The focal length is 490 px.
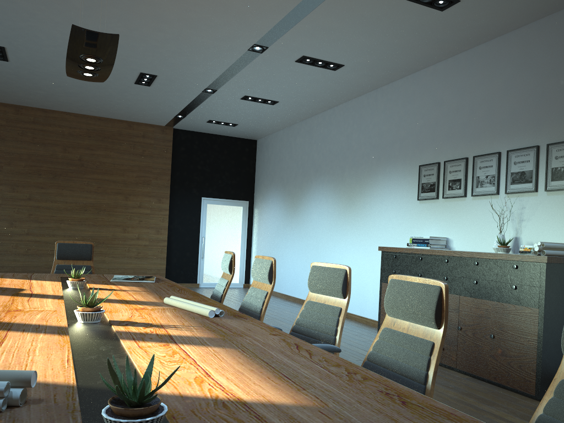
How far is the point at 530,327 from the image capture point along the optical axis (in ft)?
13.9

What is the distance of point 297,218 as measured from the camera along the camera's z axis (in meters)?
10.0

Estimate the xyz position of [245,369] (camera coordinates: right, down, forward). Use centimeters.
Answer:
(-13, 48, 172)

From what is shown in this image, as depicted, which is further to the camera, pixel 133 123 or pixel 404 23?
pixel 133 123

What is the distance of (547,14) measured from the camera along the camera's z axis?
16.5ft

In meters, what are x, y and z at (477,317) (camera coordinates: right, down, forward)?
(1.91, 0.81, 4.76)

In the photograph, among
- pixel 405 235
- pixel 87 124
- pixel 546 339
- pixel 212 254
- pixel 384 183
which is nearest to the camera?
pixel 546 339

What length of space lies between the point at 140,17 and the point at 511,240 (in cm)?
486

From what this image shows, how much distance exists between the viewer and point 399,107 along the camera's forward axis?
7.20 m

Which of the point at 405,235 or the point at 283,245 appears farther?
the point at 283,245

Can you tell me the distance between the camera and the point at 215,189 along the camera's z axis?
1181cm

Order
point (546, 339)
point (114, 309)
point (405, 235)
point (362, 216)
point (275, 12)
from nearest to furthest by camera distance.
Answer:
point (114, 309) → point (546, 339) → point (275, 12) → point (405, 235) → point (362, 216)

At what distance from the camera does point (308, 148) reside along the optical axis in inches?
383

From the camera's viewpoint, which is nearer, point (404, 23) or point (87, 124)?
point (404, 23)

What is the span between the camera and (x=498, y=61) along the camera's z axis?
5.60 metres

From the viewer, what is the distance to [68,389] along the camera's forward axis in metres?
1.41

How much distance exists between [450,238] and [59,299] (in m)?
4.65

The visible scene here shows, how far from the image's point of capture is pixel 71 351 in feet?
6.14

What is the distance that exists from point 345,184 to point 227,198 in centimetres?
429

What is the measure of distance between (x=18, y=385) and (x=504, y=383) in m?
4.28

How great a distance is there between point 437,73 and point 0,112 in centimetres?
839

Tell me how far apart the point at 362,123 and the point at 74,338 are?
676 centimetres

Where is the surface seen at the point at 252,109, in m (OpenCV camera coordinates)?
(-0.57, -2.39, 9.37)
